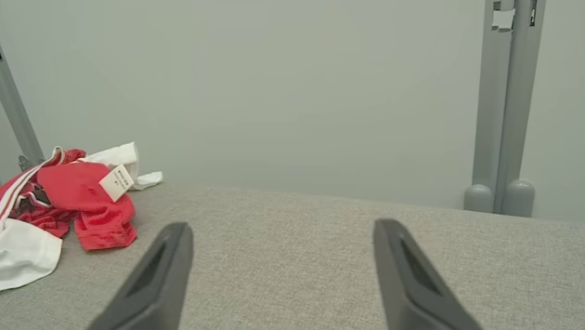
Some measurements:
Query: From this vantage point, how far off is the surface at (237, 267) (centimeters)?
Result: 35.7 centimetres
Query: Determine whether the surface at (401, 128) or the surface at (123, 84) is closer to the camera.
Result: The surface at (401, 128)
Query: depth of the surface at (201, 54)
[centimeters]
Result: 76.6 centimetres
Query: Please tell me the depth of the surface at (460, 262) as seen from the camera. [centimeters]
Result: 34.0 centimetres
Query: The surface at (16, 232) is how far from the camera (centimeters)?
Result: 38.5 centimetres
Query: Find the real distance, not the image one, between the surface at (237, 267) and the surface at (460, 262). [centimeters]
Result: 16.9 centimetres
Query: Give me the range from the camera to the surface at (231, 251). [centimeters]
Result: 37.9 centimetres
